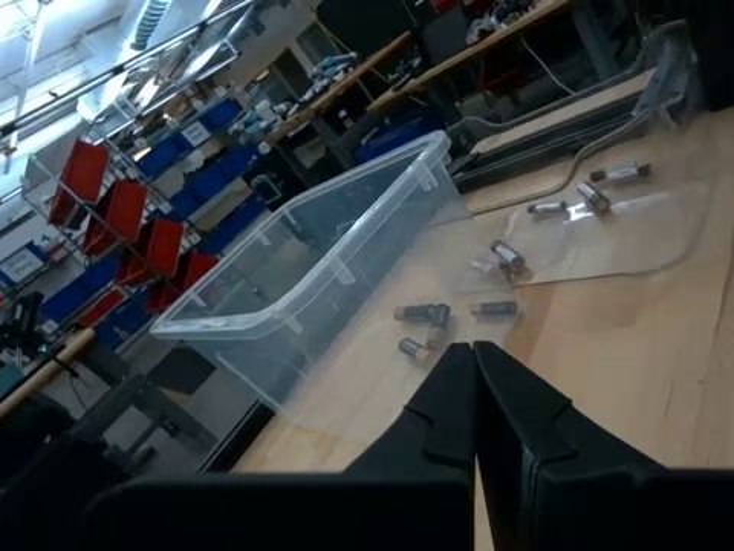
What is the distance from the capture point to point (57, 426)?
2193mm

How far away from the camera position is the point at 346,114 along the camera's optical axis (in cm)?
355.2

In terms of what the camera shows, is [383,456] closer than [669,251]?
Yes

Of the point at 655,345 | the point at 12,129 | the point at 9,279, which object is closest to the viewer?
the point at 655,345

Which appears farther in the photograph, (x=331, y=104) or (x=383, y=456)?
(x=331, y=104)

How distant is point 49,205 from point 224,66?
90.28 inches

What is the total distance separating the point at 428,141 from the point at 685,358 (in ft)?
0.665

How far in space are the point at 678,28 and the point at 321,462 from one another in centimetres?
47.5

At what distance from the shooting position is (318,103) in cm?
331.9

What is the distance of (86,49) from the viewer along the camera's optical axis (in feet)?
16.178

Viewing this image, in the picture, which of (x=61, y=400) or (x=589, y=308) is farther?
(x=61, y=400)

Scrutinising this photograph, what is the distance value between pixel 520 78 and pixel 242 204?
2.416m

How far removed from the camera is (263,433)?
1.633 feet

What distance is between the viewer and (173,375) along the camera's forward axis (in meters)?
3.364

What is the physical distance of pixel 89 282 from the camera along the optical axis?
12.241ft

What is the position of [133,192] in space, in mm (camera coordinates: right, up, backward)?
(-1480, 533, -3335)

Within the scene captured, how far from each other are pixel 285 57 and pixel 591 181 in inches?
194.99

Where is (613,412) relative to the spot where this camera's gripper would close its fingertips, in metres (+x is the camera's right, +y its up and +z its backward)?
(0.114, -0.055, -0.150)

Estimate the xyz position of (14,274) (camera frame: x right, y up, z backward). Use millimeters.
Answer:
(-2810, 4, -4261)

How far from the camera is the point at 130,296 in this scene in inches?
147.43

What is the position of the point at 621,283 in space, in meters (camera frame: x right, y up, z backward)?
(0.179, -0.006, -0.330)

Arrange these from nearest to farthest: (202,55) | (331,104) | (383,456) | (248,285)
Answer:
(383,456) < (248,285) < (331,104) < (202,55)

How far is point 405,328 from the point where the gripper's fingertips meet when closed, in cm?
19.9

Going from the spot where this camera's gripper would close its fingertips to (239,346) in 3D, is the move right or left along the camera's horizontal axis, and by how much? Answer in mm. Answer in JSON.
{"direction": "left", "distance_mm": 105}

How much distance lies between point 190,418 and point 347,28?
3.361 meters

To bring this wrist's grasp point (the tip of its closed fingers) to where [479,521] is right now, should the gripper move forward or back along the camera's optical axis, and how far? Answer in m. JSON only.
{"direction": "forward", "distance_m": 0.153}

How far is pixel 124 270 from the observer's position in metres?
3.457
